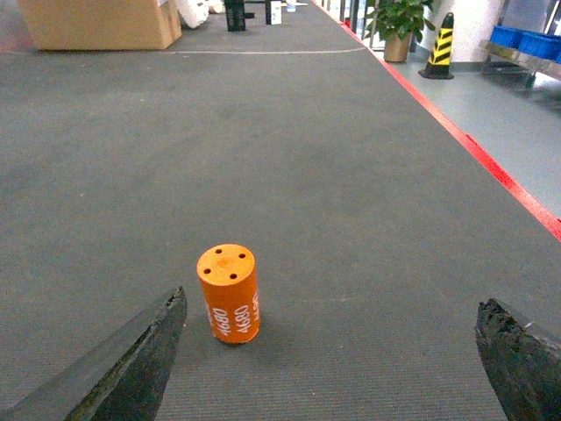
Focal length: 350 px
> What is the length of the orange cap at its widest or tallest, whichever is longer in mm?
About 89 millimetres.
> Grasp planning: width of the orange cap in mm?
About 44 millimetres.
